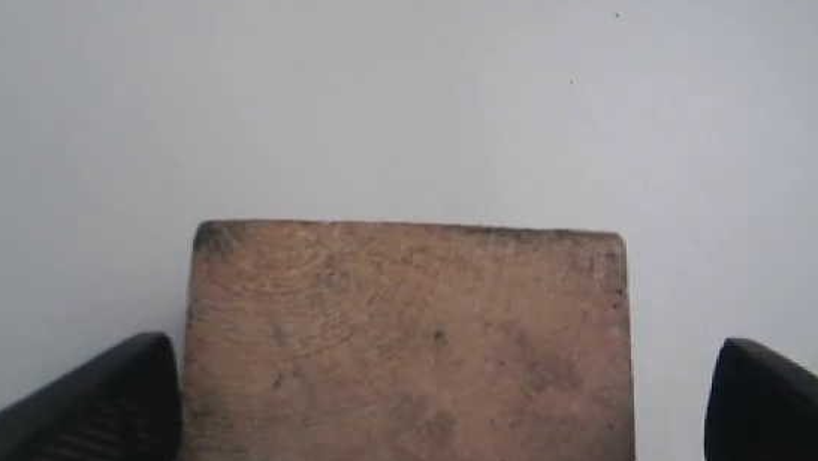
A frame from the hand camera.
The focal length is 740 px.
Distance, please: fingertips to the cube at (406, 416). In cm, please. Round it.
About 1 centimeter.
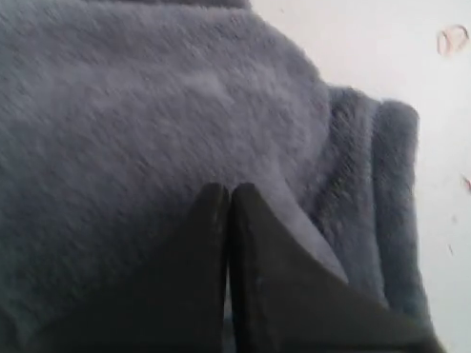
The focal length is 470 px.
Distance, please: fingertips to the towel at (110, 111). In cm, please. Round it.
About 6 centimeters.
